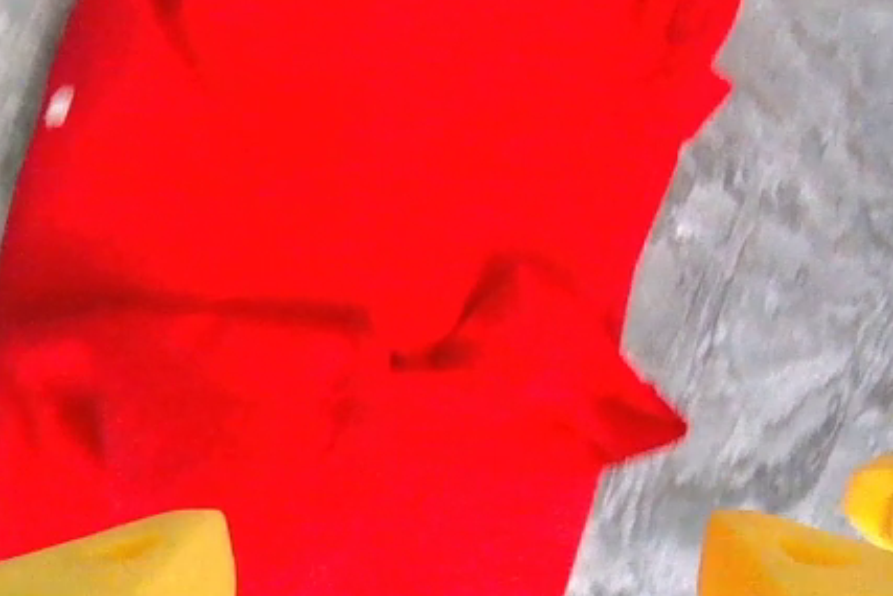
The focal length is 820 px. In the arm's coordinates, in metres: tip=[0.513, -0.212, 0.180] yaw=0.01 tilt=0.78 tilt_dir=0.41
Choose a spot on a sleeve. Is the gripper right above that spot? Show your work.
Sleeve: pixel (622, 410)
Going straight down, the gripper lands at: (71, 320)
Gap right in the picture: about 0.199 m
Gap up in the picture: about -0.069 m
Picture right, in the arm's axes = (cos(yaw), sin(yaw)) = (cos(0.01), sin(0.01)) = (1.000, 0.010)
Picture up, in the arm's axes = (-sin(yaw), cos(yaw)) = (-0.010, 1.000)
Move = gap right * picture right + gap up * picture up = 0.199 * (1.000, 0.010) + (-0.069) * (-0.010, 1.000) = (0.200, -0.067) m
Target = tip + move = (0.513, -0.212) + (0.200, -0.067) = (0.713, -0.279) m
Distance to move = sqrt(0.200^2 + (-0.067)^2) = 0.211 m
Lined up (within 0.02 m)? 0.211 >= 0.02, so no
